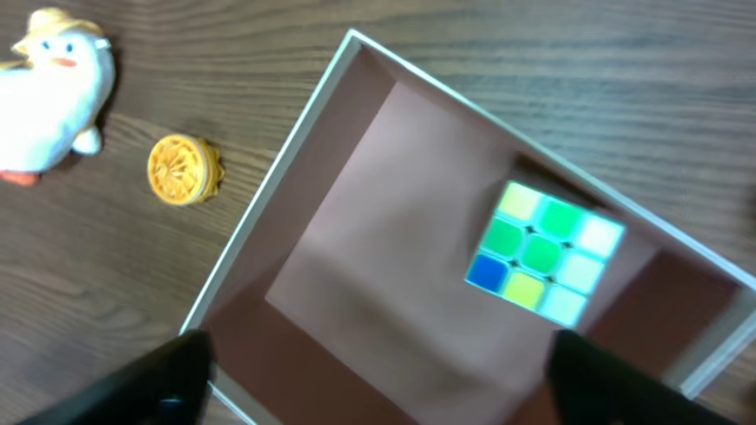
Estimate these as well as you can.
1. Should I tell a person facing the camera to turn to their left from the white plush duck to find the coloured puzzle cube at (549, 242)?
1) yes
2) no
1
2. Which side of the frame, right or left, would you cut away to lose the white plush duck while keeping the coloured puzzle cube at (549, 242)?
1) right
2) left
2
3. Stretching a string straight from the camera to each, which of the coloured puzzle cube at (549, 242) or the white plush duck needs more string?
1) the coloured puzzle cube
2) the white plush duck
2
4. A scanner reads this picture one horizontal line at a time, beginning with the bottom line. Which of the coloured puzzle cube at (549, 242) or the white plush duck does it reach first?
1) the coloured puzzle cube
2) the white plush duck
1
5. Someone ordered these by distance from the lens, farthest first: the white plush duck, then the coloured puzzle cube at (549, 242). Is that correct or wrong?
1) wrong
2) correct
2
